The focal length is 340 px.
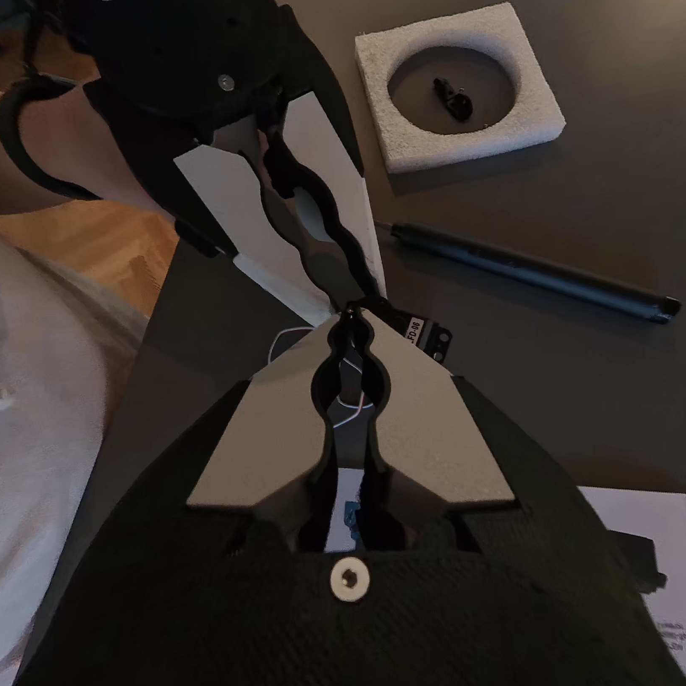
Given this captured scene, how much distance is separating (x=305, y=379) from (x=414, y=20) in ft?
1.058

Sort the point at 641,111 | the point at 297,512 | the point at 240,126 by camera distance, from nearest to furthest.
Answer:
the point at 297,512
the point at 240,126
the point at 641,111

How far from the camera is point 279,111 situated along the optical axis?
15.1cm

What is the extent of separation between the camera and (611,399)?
0.177 metres

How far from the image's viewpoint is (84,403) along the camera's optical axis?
0.679 feet

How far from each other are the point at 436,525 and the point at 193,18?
0.588ft

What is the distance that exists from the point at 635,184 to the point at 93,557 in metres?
0.305

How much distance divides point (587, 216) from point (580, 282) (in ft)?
0.182

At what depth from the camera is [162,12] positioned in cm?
12.3

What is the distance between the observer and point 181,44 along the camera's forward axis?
12.6 centimetres

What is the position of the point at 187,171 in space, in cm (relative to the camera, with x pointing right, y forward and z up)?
(-5.9, 13.2, 6.5)

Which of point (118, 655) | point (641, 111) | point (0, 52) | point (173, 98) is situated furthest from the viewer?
point (0, 52)

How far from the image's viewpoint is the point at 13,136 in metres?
0.174

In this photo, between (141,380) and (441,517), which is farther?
(141,380)

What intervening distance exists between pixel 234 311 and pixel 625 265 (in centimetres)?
23.9

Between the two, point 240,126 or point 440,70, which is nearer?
point 240,126

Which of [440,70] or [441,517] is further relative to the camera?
[440,70]

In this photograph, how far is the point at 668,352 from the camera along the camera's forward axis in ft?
0.590

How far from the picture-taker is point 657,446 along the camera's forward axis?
0.553 feet

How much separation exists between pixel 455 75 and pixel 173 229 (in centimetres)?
155.7

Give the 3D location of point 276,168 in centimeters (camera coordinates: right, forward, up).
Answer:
(-3.1, 16.1, 8.1)

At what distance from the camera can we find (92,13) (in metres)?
0.116

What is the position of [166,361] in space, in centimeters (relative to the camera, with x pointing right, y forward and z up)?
(-10.9, 21.6, -1.2)
